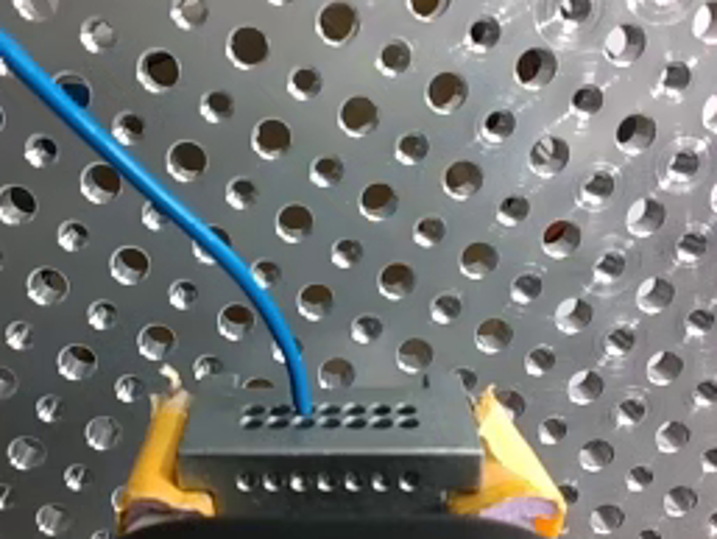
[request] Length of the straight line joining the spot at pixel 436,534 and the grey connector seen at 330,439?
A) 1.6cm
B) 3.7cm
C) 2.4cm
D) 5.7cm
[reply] B
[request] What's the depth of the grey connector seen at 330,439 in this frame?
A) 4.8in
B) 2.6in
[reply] A
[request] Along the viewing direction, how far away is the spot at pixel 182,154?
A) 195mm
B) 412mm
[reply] A
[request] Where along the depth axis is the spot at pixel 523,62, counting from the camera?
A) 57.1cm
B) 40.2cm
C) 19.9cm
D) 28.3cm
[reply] C
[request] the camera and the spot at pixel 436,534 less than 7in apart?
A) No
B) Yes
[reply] B
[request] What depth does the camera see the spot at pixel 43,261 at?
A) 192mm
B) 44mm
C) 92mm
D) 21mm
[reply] A
